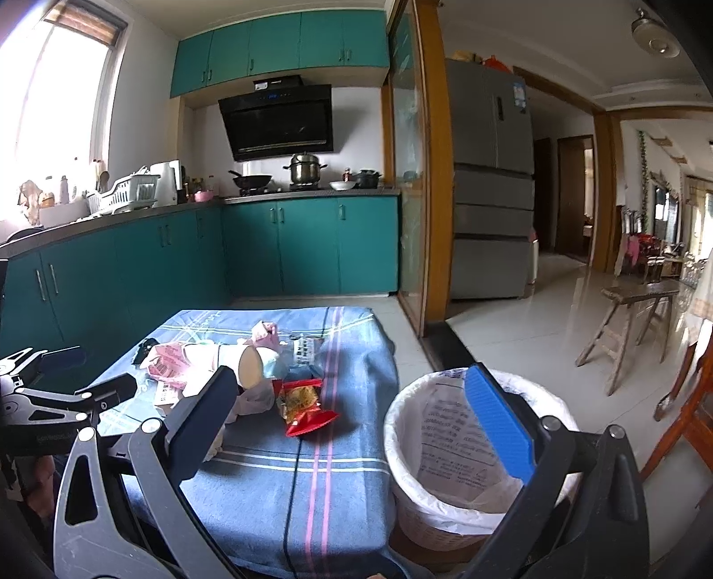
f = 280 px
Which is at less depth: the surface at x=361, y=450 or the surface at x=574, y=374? The surface at x=361, y=450.
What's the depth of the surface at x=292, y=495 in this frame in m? About 0.21 metres.
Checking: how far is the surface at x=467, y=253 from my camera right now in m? About 1.82 metres.
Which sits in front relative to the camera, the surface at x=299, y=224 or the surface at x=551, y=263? The surface at x=299, y=224.
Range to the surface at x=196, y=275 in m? About 1.46 metres.
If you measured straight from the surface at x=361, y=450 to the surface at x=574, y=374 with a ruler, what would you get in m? About 1.37 metres.
